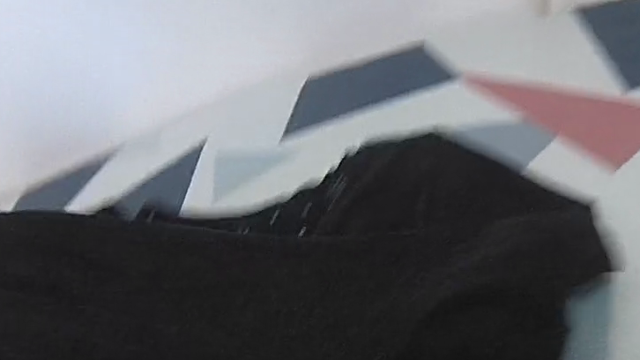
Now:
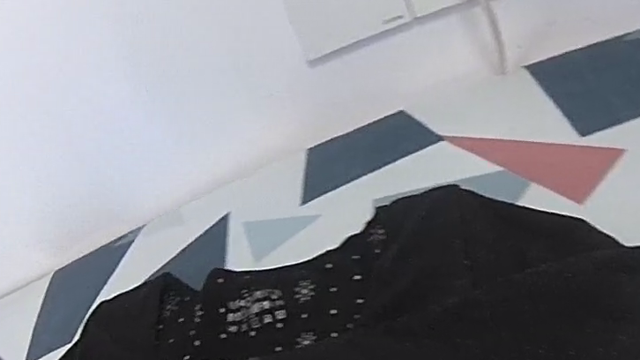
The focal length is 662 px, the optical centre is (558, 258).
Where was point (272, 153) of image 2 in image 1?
[266, 78]
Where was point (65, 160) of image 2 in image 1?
[43, 66]
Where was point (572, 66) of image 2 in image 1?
[629, 11]
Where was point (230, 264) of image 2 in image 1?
[186, 202]
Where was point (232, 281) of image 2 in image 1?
[176, 218]
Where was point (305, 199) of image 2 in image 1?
[286, 133]
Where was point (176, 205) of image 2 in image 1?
[157, 128]
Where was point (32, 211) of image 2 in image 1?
[5, 121]
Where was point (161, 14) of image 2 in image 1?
out of view
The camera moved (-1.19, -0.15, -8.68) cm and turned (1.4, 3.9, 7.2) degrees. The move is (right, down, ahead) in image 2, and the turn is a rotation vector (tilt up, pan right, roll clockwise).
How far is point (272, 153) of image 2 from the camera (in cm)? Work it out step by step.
Same point in image 1: (266, 78)
Lens distortion: too large to triangulate
Estimated depth ≈ 47.3 cm
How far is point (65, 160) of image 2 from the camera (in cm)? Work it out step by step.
Same point in image 1: (43, 66)
Lens distortion: too large to triangulate
Estimated depth ≈ 40.8 cm
